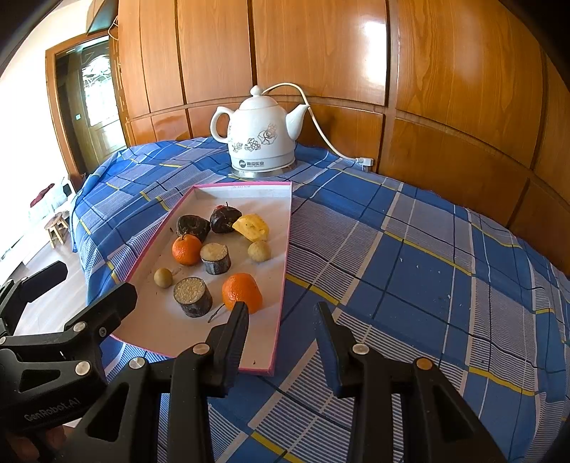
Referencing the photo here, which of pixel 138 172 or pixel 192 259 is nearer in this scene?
pixel 192 259

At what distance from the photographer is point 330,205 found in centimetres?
35.2

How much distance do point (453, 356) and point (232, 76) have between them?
81.8 centimetres

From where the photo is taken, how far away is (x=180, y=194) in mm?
409

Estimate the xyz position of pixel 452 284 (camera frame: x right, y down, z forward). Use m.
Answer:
(0.235, 0.049, 0.229)

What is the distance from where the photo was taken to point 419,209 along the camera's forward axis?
1.149ft

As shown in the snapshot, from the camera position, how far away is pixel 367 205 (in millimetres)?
356

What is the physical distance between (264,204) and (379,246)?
7.64 inches

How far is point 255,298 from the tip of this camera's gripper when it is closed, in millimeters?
69

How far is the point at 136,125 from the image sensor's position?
99.9 centimetres

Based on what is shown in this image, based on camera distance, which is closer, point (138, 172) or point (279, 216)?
point (279, 216)

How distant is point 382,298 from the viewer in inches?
8.84

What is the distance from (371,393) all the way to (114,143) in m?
4.63

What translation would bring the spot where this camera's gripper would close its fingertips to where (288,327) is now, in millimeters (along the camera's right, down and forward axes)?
(6, 40, 74)

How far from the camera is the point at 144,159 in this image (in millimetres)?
668

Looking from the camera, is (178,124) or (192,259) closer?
(192,259)

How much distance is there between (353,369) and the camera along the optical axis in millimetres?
68

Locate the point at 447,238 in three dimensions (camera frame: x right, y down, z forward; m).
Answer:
(0.283, -0.017, 0.292)

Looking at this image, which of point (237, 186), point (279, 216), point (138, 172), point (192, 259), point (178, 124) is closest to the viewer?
point (192, 259)

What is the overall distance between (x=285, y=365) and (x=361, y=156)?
494 mm

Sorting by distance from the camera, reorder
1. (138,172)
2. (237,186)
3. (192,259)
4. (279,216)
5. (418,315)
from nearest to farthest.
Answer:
(418,315) → (192,259) → (279,216) → (237,186) → (138,172)

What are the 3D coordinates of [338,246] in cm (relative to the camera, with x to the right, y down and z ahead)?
(7.8, -0.3, 28.7)

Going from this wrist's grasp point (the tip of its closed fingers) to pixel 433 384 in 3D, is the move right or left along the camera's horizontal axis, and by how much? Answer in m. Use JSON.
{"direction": "right", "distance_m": 0.051}

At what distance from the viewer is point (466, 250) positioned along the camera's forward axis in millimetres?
269

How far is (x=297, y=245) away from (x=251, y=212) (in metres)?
0.10

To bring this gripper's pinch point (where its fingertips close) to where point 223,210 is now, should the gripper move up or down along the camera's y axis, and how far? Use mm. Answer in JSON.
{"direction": "up", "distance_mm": 87}

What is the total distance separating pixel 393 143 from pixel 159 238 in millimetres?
508
